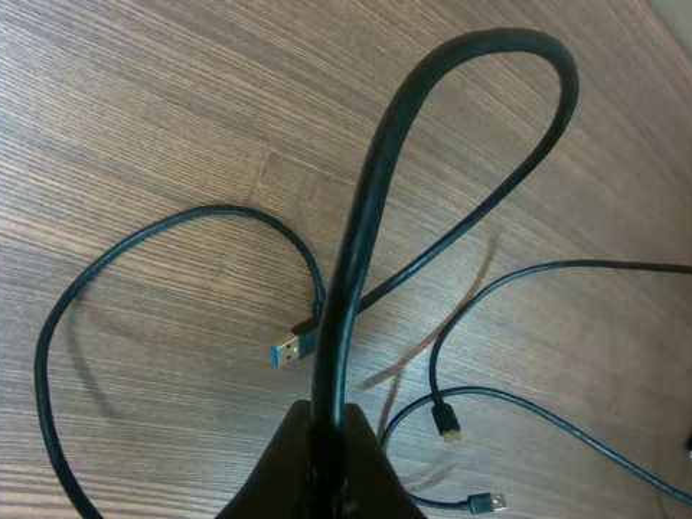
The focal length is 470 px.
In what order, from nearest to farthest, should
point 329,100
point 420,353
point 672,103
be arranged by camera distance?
point 329,100 → point 420,353 → point 672,103

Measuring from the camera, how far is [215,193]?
0.912 ft

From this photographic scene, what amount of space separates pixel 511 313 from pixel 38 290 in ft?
1.185

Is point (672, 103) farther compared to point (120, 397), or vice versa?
point (672, 103)

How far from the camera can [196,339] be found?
287 mm

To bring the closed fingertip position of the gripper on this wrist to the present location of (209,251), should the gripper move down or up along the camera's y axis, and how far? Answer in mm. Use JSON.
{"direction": "up", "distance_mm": 39}

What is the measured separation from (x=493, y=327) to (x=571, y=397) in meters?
0.152

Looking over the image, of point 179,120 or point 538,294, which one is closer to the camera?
point 179,120

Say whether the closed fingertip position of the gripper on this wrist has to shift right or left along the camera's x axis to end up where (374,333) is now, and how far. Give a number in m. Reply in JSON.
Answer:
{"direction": "right", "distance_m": 0.025}

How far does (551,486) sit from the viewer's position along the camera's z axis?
0.500 metres

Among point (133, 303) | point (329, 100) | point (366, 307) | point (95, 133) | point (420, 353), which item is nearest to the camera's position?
point (95, 133)

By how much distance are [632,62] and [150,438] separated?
51.6cm

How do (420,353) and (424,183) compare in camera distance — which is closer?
(424,183)

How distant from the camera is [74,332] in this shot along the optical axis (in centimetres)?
25.2

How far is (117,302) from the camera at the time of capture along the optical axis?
0.261 meters

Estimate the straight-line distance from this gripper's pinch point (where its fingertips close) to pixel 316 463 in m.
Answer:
0.019

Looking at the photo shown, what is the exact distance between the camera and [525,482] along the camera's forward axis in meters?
0.478

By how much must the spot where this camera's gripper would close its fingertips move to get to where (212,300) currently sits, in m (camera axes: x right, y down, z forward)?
(-0.079, -0.008, 0.193)

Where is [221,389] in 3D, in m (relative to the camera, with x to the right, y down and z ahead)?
(-0.081, 0.085, 0.300)

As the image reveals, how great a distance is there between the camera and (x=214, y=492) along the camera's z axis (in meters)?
0.311

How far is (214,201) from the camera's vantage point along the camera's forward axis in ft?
0.913

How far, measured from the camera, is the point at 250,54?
274mm

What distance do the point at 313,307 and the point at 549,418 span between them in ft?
0.993

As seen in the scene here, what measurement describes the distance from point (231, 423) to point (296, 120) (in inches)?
7.97

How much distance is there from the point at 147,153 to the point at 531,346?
0.369m

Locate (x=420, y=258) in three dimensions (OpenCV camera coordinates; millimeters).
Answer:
(56, -1, 360)

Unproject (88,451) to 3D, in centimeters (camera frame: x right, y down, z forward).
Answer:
(-15.1, 11.3, 26.7)
